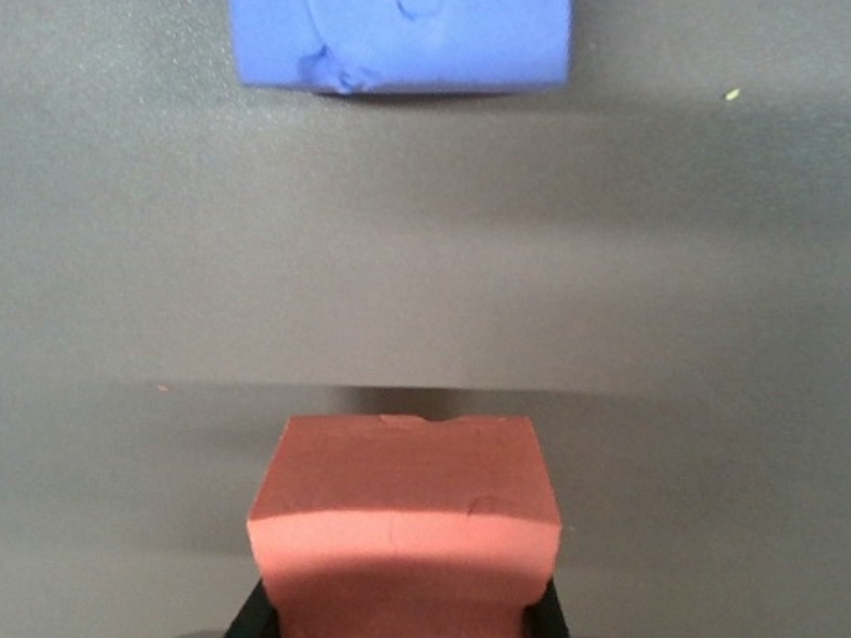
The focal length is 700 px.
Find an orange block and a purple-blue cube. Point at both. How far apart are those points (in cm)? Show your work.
Orange block: at (404, 531), depth ≈ 13.2 cm
Purple-blue cube: at (341, 8), depth ≈ 12.3 cm
Gap across the image ≈ 9.6 cm
Depth gap = 13.2 - 12.3 = 0.9 cm
Straight-line distance = √(gap across the image² + depth gap²) = √(9.6² + 0.9²) = 9.6 cm
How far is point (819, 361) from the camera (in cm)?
20.3
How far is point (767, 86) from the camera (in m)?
0.18
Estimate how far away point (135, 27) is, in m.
0.18
